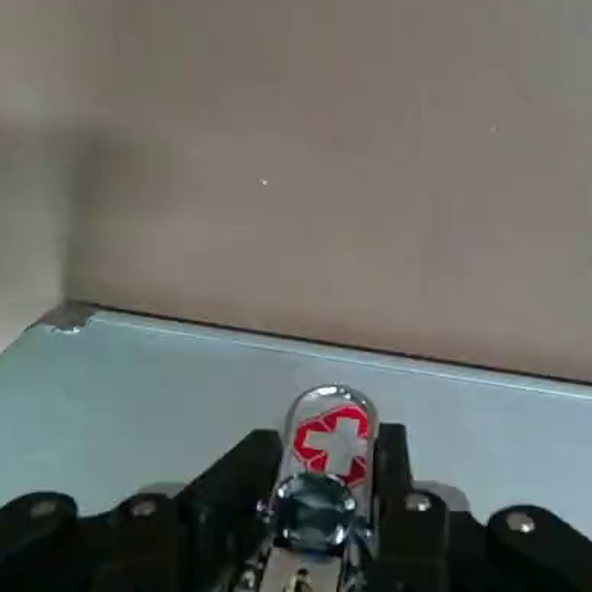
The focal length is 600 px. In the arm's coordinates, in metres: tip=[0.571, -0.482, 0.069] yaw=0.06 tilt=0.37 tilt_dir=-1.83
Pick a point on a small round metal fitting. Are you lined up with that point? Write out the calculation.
Small round metal fitting: at (315, 511)
Going straight down, the gripper lands at: (326, 454)
Offset right in the image: about 0.004 m
Offset up in the image: about 0.009 m, after correcting for the viewing angle (in raw pixels, the point is below the landing spot)
Image right, in the arm's axes = (cos(yaw), sin(yaw)) = (cos(0.06), sin(0.06)) = (0.998, 0.060)
Image up, in the arm's axes = (-sin(yaw), cos(yaw)) = (-0.060, 0.998)
Move = offset right * image right + offset up * image up = 0.004 * (0.998, 0.060) + 0.009 * (-0.060, 0.998) = (0.003, 0.009) m
New position = tip + move = (0.571, -0.482) + (0.003, 0.009) = (0.574, -0.473) m
Distance to move = sqrt(0.003^2 + 0.009^2) = 0.009 m
Lined up (within 0.02 m)? 0.009 < 0.02, so yes
